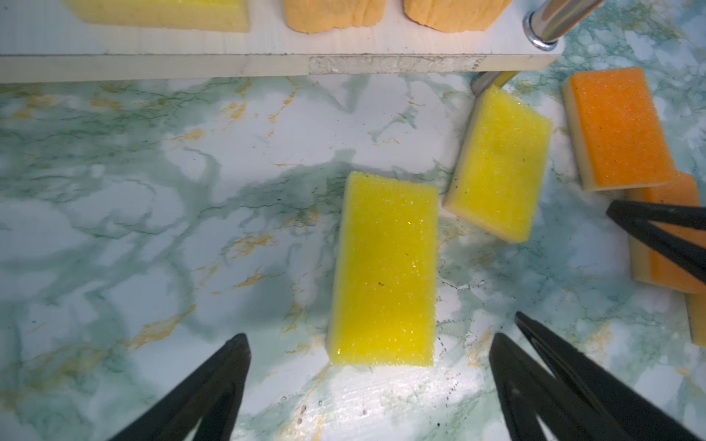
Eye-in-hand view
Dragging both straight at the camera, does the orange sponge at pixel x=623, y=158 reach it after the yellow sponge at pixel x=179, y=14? yes
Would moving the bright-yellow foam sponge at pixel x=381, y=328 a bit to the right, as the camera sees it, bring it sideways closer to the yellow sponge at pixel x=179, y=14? no
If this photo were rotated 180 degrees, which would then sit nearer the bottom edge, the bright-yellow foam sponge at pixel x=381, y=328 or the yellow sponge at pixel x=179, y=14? the yellow sponge
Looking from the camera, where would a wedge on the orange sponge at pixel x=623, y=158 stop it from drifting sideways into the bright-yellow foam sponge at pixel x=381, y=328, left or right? left
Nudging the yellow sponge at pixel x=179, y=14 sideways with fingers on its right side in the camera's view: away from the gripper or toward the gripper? away from the gripper
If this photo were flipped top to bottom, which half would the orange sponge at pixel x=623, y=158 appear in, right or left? right
